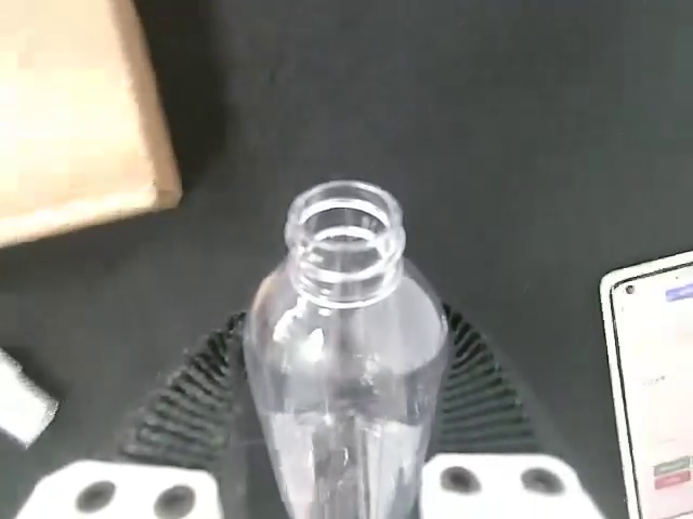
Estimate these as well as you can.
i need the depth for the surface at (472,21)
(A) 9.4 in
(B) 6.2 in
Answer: (A)
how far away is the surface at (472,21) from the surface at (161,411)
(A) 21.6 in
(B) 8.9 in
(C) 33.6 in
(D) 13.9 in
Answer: (B)
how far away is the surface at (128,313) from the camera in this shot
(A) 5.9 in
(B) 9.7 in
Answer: (B)
